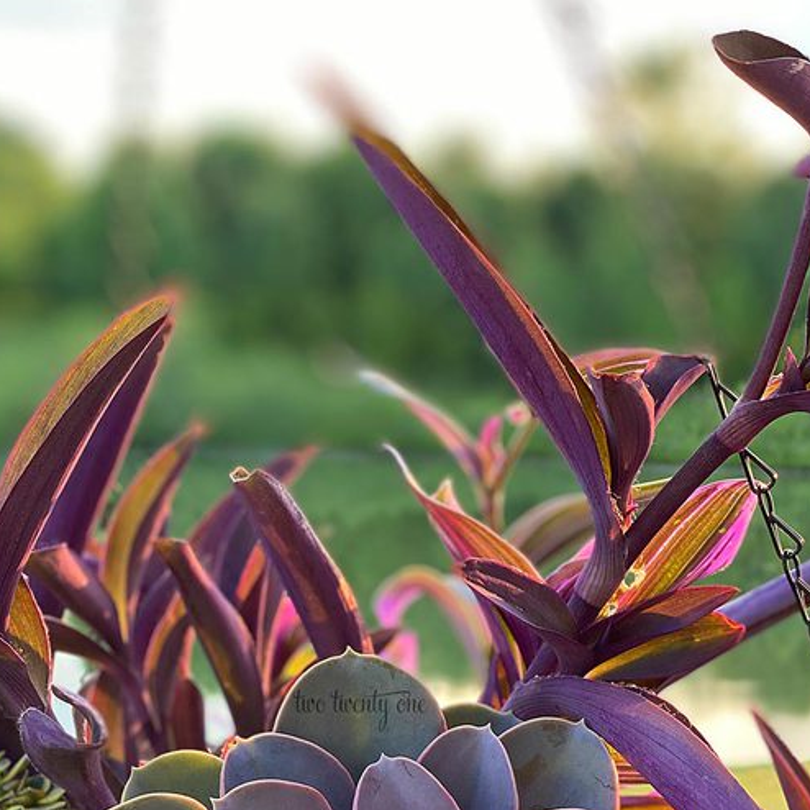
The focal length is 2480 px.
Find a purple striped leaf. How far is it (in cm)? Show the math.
Pixel: (502, 323)
Endpoints: (369, 131), (617, 528)
Span in pixels = sqrt((617 - 369)**2 + (528 - 131)**2) = 468 px
Actual span ~ 10.6 cm
Distance = focal length * actual span / span in pixels = 2480 * 10.6 / 468 = 56.2 cm
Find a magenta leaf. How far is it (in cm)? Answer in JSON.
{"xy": [56, 455], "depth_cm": 55.8}
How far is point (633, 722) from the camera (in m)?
0.562
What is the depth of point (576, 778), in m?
0.569
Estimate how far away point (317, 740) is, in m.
0.584
